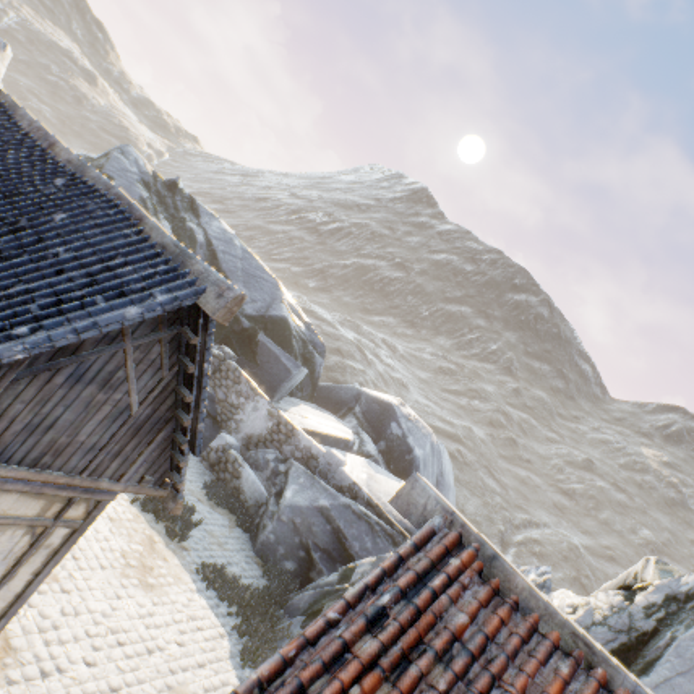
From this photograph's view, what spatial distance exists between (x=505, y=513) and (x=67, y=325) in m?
44.0

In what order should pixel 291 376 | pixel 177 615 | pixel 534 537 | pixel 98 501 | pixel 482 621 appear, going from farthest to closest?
pixel 534 537, pixel 291 376, pixel 177 615, pixel 98 501, pixel 482 621

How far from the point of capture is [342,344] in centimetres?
5086

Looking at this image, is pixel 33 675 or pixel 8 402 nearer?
pixel 8 402

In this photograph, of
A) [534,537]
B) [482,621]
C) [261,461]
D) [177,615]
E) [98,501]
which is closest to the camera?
[482,621]

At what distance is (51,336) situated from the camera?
5122mm

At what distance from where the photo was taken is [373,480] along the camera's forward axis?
21986mm

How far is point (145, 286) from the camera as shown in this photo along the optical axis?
5828 mm

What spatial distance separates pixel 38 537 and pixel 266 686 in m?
4.60

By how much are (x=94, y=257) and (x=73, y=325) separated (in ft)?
4.20

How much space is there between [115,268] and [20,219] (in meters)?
1.59

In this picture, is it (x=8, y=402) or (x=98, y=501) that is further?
(x=98, y=501)

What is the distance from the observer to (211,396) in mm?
20561

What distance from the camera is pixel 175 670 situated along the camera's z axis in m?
9.98

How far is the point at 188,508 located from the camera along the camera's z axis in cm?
1503

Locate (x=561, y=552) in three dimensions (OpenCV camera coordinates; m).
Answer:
(18.46, 17.41, 43.28)

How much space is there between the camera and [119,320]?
5.41 metres

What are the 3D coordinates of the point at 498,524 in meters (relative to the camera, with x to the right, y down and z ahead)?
(12.40, 14.23, 41.39)

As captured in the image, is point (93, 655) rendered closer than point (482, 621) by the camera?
No

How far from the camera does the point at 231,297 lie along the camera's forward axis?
5.69 meters

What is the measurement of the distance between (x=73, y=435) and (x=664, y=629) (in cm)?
1043

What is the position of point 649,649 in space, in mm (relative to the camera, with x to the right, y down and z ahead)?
(5543, 5503, 9175)

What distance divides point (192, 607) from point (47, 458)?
271 inches
